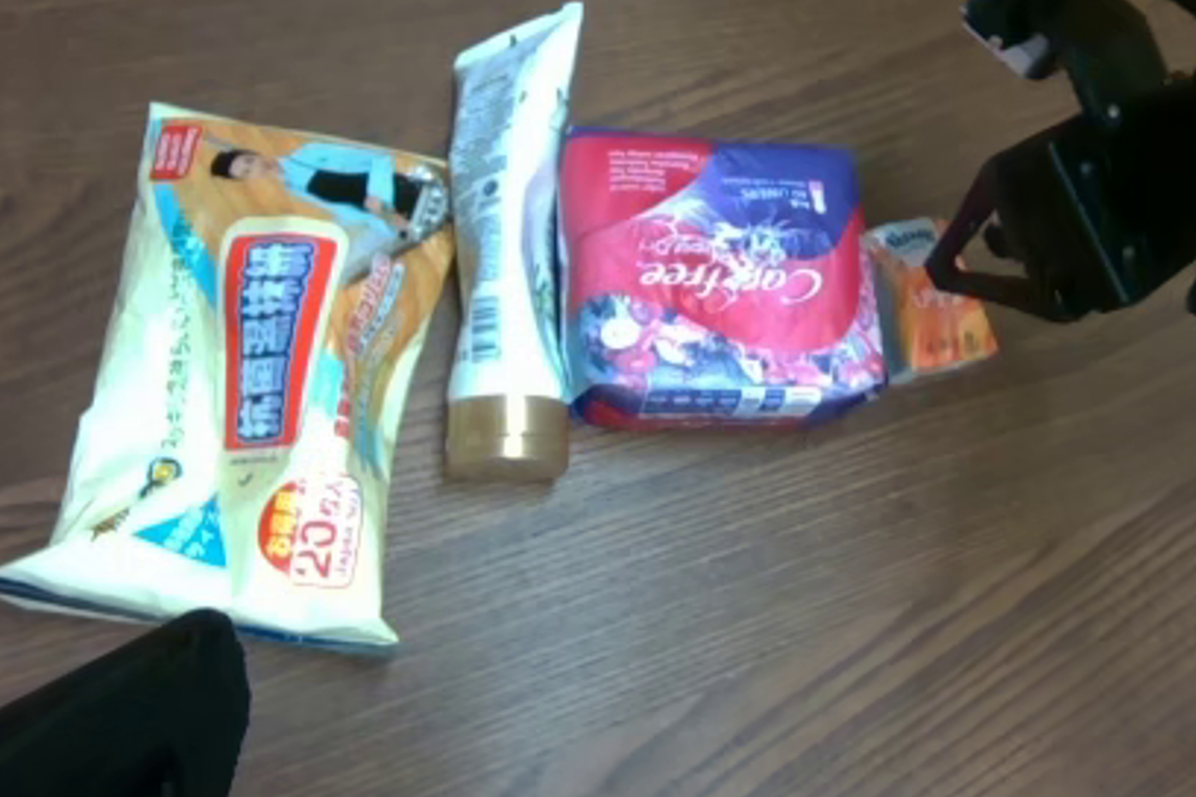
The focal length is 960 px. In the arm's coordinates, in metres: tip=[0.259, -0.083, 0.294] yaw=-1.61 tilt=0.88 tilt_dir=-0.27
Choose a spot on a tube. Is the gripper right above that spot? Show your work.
Tube: pixel (505, 438)
Going straight down, the gripper lands at: (510, 708)
Offset right in the image ≈ -0.013 m
Offset up in the image ≈ 0.094 m
Image right, in the arm's axes = (cos(yaw), sin(yaw)) = (cos(-1.61), sin(-1.61)) = (-0.039, -0.999)
Image up, in the arm's axes = (-sin(yaw), cos(yaw)) = (0.999, -0.039)
Move = offset right × image right + offset up × image up = -0.013 × (-0.039, -0.999) + 0.094 × (0.999, -0.039) = (0.094, 0.009) m
New position = tip + move = (0.259, -0.083) + (0.094, 0.009) = (0.353, -0.074) m
Distance to move = √(0.094² + 0.009²) = 0.094 m
Lined up (within 0.02 m)? 0.094 ≥ 0.02, so no
